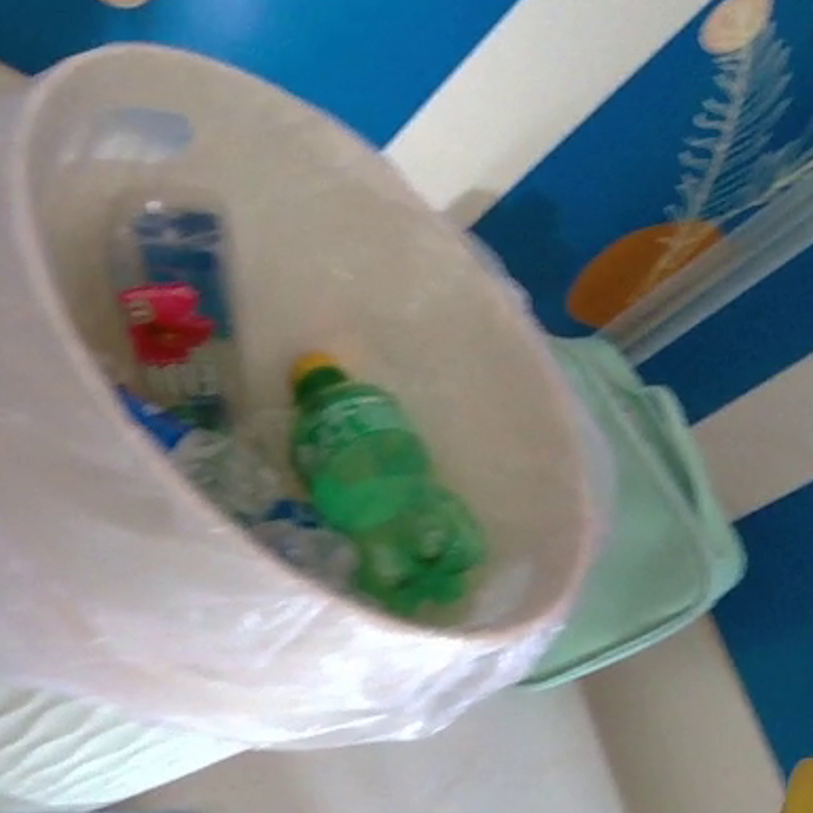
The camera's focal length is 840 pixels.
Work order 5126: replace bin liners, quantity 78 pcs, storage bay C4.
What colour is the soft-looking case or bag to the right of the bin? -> Pale mint green.
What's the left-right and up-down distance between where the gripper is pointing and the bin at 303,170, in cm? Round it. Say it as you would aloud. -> left by two centimetres; up by four centimetres
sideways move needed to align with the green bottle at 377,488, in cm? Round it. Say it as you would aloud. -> right by one centimetre
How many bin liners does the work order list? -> 78 pcs
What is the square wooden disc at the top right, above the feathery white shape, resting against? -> It's round, against a blue patterned surface.
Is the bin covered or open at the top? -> The bin is open at the top, so its contents can be seen.
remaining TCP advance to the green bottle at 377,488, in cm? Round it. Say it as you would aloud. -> twenty-seven centimetres
